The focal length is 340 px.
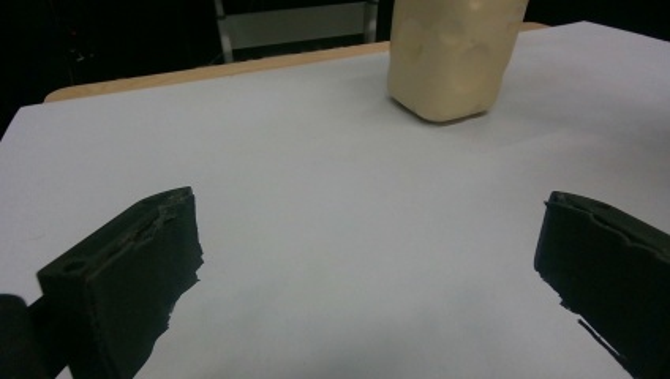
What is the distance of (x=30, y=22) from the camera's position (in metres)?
1.048

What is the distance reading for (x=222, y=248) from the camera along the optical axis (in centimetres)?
19.3

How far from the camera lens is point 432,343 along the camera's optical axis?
151 millimetres

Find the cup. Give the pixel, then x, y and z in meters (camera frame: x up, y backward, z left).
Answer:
(454, 54), at (0.102, -0.256, -0.089)

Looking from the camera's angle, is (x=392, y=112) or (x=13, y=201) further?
(x=392, y=112)

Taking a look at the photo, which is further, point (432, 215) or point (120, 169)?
point (120, 169)

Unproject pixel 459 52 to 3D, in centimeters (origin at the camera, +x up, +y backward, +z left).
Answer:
(10.3, -25.5, -9.3)

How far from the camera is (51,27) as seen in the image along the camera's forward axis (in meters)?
1.082

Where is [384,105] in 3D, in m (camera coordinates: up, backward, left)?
(0.082, -0.331, -0.048)

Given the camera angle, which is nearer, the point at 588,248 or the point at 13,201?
the point at 588,248

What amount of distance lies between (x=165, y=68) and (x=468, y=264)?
1711 millimetres

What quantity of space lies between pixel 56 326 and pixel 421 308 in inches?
5.67

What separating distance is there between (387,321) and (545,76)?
0.370 meters

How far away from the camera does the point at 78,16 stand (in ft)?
4.598

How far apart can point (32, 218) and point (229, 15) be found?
152.2 centimetres

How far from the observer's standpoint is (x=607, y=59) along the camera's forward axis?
1.414ft

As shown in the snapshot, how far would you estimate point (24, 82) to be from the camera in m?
1.094

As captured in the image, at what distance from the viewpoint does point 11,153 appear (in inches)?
10.46
